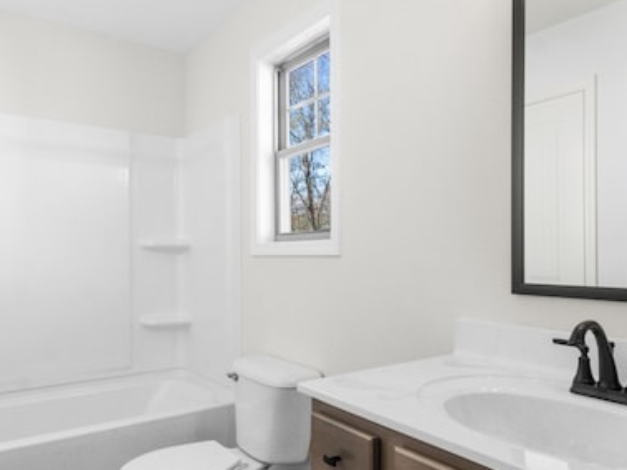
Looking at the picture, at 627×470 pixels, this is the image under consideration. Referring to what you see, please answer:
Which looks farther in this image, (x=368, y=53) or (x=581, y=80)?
(x=368, y=53)

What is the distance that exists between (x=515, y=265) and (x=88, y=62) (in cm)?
277

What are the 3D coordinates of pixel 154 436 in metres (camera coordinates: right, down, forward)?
(-0.73, 0.93, 2.35)

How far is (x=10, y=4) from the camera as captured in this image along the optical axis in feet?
9.28

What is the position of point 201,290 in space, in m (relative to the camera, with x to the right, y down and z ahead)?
(-0.67, 0.34, 3.11)

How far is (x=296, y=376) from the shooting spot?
2012 mm

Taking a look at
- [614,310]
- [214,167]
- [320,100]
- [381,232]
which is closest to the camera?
[614,310]

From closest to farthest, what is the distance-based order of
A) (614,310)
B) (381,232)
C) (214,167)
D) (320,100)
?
(614,310) → (381,232) → (320,100) → (214,167)

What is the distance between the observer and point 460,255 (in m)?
1.55

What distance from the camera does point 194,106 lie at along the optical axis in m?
3.33

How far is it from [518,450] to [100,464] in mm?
2014

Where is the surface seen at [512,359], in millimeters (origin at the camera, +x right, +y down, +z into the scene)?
(534, 337, 1357)

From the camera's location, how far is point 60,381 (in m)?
2.91

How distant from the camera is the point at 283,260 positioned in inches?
93.3

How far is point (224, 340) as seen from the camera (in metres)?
2.83

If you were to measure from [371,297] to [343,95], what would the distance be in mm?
787

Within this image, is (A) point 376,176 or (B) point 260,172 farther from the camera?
(B) point 260,172

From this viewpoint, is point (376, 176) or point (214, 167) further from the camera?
point (214, 167)

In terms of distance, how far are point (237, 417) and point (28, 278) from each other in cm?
152

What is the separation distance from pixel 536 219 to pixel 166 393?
251 centimetres

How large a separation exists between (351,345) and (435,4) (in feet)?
3.92

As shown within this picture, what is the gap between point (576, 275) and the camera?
126 cm

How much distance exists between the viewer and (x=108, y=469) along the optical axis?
2240mm
